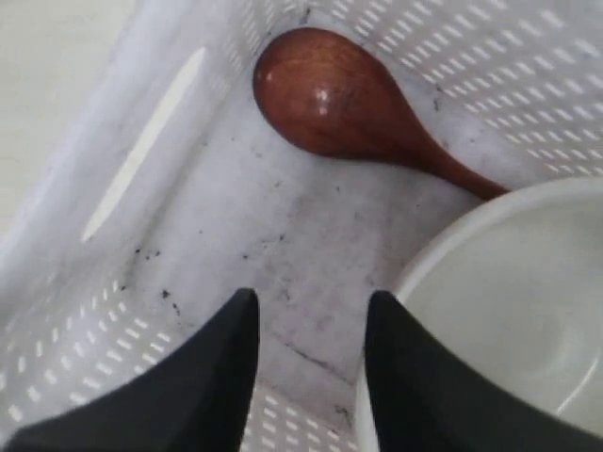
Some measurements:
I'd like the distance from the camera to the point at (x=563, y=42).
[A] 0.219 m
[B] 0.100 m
[B] 0.100 m
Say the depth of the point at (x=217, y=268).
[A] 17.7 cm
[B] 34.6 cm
[A] 17.7 cm
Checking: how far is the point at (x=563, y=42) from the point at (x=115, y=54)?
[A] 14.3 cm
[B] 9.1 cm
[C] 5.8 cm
[B] 9.1 cm
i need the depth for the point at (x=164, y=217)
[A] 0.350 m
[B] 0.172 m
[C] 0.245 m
[B] 0.172 m
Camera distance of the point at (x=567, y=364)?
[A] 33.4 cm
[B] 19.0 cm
[B] 19.0 cm
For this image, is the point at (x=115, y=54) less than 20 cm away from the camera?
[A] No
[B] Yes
[B] Yes
